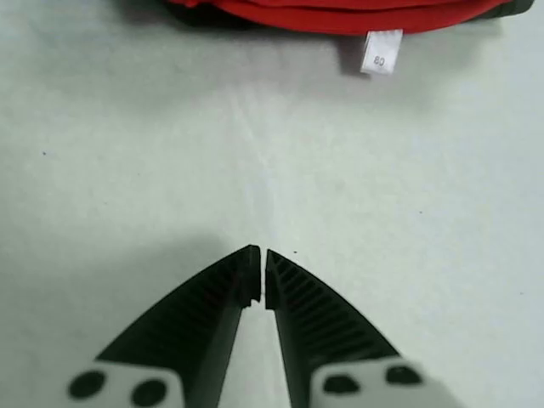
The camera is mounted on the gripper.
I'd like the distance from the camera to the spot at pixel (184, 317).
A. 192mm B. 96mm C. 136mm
B. 96mm

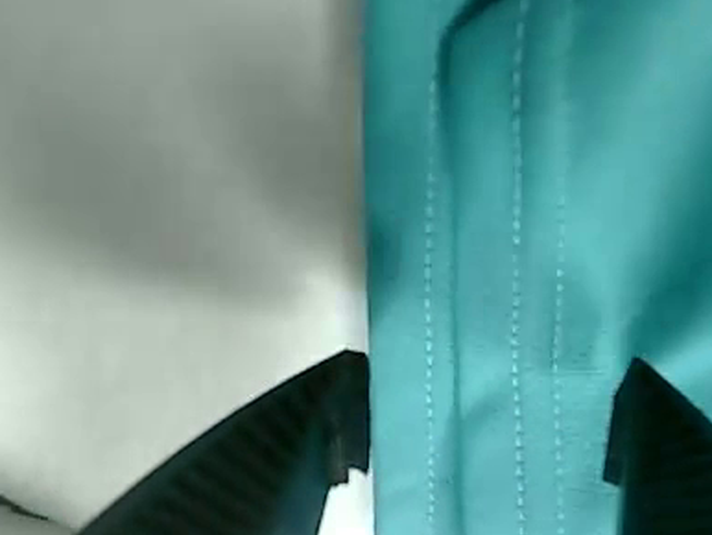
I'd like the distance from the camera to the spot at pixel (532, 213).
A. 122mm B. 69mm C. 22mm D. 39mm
A. 122mm

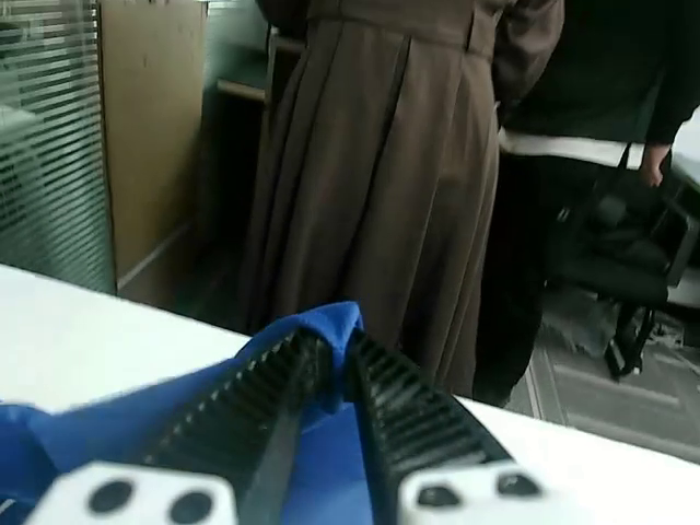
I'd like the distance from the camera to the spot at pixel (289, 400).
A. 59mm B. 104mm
B. 104mm

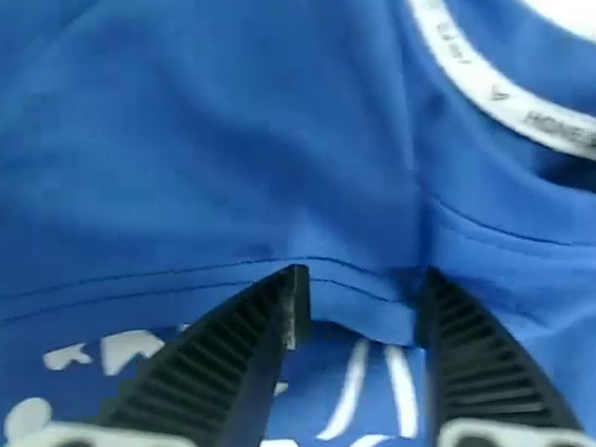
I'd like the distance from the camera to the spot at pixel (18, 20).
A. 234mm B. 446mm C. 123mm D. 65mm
C. 123mm

